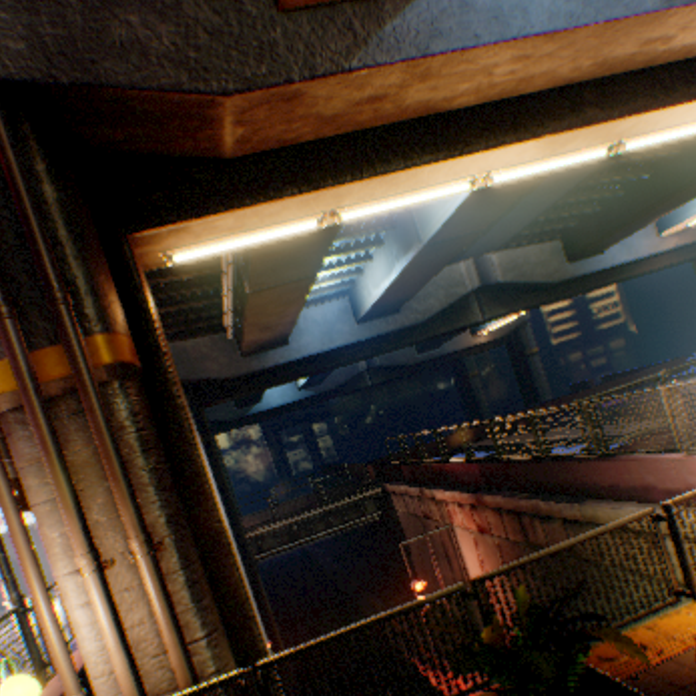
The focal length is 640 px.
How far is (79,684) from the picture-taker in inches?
269

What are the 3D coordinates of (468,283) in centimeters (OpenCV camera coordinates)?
(582, -283, 3135)

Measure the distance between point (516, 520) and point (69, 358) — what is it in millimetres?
13586

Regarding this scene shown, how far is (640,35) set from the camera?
8886 millimetres

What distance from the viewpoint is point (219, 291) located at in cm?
2373

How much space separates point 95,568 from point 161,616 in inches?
32.6

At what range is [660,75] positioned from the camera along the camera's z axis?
1006 centimetres

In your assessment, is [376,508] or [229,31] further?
[376,508]

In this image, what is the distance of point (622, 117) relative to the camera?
981 centimetres

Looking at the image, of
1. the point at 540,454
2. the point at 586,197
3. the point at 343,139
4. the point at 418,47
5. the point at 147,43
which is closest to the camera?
the point at 147,43

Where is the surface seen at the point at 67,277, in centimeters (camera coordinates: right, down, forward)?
(-295, -67, 710)

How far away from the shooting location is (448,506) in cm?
2254

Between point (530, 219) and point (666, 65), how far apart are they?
18.5 m

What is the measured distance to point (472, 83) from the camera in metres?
8.68

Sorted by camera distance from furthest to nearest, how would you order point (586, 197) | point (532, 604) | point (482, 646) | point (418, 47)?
point (586, 197), point (418, 47), point (532, 604), point (482, 646)

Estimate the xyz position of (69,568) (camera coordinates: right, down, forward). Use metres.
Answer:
(-2.95, 2.37, 6.64)

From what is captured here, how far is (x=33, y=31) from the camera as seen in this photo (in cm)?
699

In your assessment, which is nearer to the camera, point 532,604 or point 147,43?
point 532,604

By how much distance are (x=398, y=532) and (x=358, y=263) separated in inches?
569

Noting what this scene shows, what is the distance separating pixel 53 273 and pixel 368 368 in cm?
5093

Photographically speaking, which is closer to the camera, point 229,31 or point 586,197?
point 229,31

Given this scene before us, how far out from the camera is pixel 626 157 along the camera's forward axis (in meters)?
23.7

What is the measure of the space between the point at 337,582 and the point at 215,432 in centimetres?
1934
